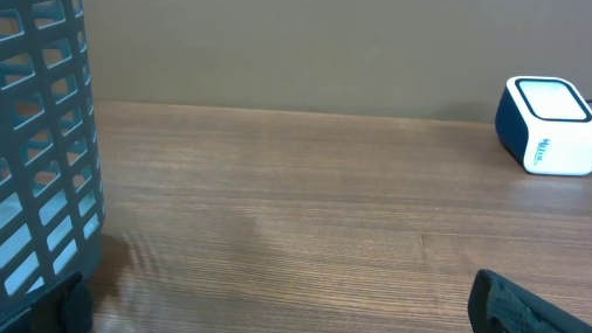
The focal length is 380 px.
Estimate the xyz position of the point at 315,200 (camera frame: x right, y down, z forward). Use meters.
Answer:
(0.021, 0.037, 0.420)

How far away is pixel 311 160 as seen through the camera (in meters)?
0.49

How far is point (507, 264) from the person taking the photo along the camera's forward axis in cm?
34.5

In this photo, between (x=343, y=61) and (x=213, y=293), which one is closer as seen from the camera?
(x=213, y=293)

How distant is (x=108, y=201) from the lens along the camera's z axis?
1.334ft

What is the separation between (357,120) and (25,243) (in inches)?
18.61

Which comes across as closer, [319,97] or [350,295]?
[350,295]

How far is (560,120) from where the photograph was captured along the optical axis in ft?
1.51

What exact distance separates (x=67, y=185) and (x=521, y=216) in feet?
1.38

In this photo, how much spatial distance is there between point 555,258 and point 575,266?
15mm

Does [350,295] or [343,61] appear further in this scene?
[343,61]

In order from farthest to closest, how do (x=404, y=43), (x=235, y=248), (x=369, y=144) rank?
1. (x=404, y=43)
2. (x=369, y=144)
3. (x=235, y=248)

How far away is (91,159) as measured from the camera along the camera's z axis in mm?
275

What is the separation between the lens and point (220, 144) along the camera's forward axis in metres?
0.52

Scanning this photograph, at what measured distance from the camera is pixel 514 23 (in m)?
0.55

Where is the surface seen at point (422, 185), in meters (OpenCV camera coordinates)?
(0.148, 0.022, 0.451)

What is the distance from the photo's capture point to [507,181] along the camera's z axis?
460 mm

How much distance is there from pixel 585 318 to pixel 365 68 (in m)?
0.42

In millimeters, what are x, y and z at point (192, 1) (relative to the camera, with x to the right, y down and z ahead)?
(-159, -253, 569)

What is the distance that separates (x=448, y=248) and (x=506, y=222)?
0.08 m

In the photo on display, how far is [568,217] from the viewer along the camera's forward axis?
1.328 ft

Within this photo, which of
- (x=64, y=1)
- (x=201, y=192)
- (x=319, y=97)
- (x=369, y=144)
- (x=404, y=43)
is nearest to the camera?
(x=64, y=1)

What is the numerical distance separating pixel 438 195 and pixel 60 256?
14.51 inches
